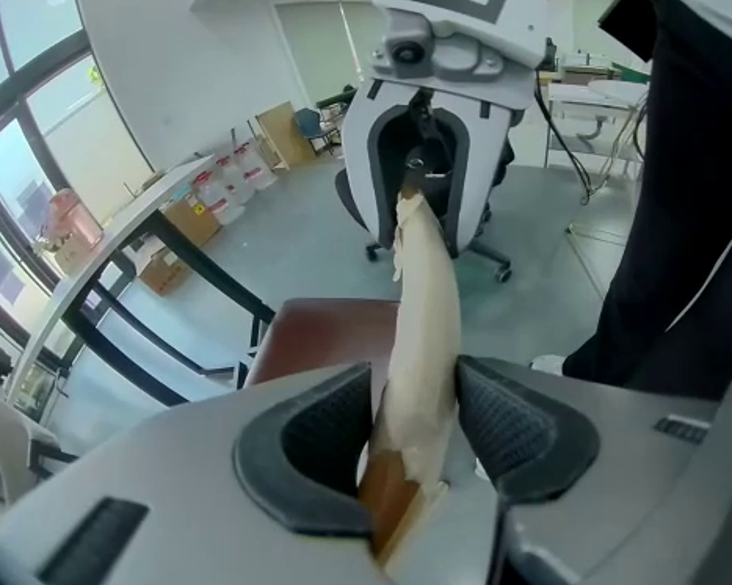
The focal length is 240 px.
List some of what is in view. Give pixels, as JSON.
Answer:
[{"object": "banana", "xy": [425, 311]}]

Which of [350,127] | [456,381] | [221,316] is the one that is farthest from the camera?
[221,316]

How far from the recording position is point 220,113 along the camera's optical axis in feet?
7.156

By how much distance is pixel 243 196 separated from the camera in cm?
238.2

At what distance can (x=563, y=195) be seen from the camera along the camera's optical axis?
92.5cm

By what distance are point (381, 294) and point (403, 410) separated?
3.060 feet

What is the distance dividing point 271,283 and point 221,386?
0.600m

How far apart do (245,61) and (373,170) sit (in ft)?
12.239

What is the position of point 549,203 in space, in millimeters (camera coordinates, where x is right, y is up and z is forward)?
(950, 446, 936)

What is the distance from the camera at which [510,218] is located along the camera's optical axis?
981 millimetres

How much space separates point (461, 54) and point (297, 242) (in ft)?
5.094

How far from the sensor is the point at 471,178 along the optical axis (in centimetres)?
10.9

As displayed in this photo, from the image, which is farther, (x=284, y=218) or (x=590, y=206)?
(x=284, y=218)

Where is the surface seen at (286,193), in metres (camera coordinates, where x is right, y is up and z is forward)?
(-0.808, 0.935, 2.174)

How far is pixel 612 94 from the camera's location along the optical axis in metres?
0.228

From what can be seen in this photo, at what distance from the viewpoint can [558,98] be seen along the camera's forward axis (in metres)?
0.735

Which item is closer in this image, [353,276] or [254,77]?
[353,276]

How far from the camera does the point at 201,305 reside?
151.4cm
